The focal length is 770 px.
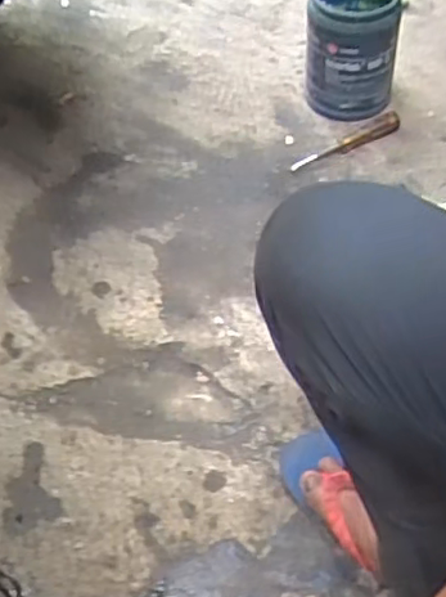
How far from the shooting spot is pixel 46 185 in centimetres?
109.8

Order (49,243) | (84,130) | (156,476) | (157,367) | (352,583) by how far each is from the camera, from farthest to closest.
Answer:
(84,130), (49,243), (157,367), (156,476), (352,583)

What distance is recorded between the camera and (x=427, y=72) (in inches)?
47.54

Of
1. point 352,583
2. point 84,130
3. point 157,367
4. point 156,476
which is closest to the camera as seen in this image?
point 352,583

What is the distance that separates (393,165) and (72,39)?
1.930ft

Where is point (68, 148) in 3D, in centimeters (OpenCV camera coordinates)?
(-22.8, -22.3, 114.9)

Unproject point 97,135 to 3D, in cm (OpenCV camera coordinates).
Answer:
(-18.8, -24.3, 115.3)

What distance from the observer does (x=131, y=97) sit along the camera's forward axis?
47.29 inches

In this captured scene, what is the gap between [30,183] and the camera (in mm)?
1101

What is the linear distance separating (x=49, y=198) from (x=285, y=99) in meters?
0.389

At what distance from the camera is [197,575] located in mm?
779

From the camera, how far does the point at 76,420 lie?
2.923 ft

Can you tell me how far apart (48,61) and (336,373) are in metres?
0.980

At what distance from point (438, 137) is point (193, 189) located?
14.78 inches

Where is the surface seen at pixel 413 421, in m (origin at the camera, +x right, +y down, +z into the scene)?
(0.112, 0.073, 0.450)

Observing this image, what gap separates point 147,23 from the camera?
1.302m

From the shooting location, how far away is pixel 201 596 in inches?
30.24

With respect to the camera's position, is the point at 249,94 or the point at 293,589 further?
the point at 249,94

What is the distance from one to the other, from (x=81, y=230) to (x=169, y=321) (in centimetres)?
19.3

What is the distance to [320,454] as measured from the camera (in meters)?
0.821

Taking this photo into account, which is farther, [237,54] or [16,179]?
[237,54]

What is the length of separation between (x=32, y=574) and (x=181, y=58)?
2.702ft

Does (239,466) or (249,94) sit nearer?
(239,466)
